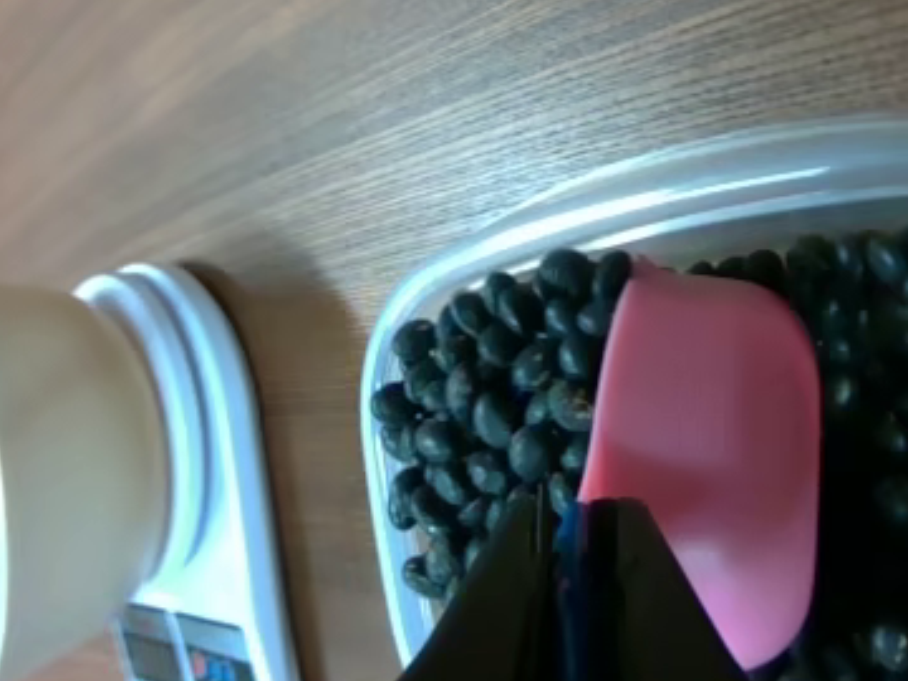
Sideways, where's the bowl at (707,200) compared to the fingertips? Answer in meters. right by 0.020m
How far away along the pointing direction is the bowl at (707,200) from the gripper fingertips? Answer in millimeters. 50mm
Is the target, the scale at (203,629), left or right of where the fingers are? left
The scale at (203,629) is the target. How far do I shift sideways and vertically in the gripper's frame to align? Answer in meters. left by 0.165m; down by 0.231m
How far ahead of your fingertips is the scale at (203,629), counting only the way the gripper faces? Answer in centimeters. 17.8cm
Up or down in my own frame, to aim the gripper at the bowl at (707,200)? up
